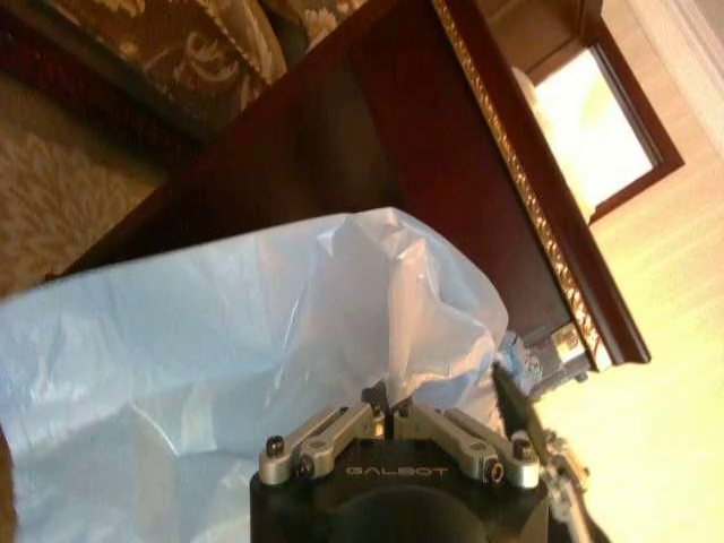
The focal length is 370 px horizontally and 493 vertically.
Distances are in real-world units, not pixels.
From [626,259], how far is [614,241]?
0.102 metres

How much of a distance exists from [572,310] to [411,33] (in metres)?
0.337

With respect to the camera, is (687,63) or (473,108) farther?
(687,63)

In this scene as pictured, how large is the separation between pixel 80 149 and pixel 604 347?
1077 mm

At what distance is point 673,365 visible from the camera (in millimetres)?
2068

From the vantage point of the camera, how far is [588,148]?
2.410 meters

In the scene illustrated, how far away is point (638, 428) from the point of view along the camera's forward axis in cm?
209.3

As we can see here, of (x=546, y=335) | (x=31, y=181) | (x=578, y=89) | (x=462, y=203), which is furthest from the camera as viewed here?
(x=578, y=89)

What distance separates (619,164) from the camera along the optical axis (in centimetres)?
233.4

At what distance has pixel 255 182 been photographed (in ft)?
1.768

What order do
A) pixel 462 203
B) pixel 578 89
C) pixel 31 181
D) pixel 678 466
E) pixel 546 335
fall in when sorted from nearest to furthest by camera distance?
pixel 546 335, pixel 462 203, pixel 31 181, pixel 678 466, pixel 578 89

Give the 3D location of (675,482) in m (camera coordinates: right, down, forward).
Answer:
(1.694, 0.845, 2.001)

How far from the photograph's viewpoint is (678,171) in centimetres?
217.7

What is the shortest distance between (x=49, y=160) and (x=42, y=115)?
0.086 meters

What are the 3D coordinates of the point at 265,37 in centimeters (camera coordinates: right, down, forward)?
(-25.9, -45.8, 93.5)

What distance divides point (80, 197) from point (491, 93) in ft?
2.863

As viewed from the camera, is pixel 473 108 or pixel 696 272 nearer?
pixel 473 108

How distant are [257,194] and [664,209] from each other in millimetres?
2553

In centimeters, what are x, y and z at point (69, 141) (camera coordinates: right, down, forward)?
(-68.6, -23.4, 84.3)

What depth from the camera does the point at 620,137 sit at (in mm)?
2349

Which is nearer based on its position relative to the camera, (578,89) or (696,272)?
(696,272)

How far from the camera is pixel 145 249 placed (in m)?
0.574

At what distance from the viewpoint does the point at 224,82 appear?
84.4 centimetres
